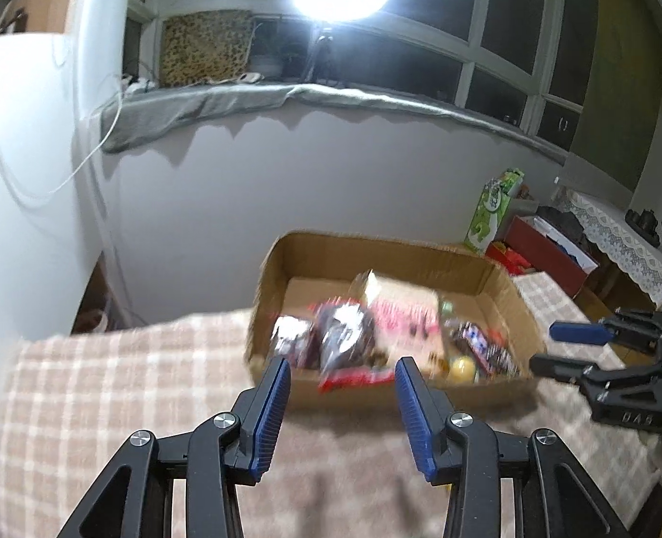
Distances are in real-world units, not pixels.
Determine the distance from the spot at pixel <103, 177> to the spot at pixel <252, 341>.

They're about 57.4cm apart.

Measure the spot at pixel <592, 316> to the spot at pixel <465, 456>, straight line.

The distance is about 115.6cm.

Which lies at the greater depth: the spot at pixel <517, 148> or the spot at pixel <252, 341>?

The spot at pixel <517, 148> is more distant.

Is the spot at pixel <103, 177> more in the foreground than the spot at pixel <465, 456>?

no

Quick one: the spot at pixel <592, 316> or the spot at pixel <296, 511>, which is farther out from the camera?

It's the spot at pixel <592, 316>.

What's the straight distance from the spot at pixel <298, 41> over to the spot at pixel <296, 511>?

Just about 134.8cm.

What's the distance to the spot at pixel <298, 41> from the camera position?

92.6cm from the camera.

